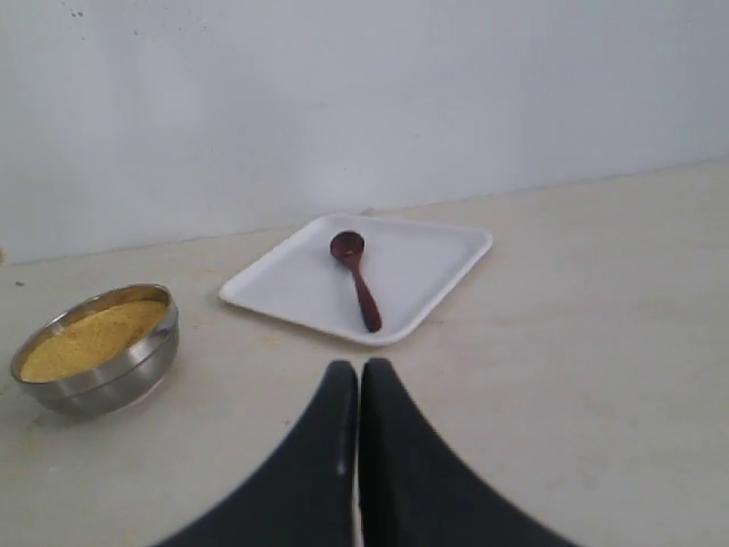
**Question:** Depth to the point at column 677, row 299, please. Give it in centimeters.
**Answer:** Looks like 44.0 cm.

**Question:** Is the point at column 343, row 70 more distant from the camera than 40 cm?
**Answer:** yep

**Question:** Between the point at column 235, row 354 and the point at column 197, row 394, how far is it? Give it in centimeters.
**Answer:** Roughly 5.2 cm.

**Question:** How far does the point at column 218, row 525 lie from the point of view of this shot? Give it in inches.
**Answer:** Roughly 2.4 in.

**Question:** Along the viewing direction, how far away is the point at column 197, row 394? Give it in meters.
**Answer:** That's 0.486 m.

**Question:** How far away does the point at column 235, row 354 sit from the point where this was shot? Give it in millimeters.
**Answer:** It's about 524 mm away.

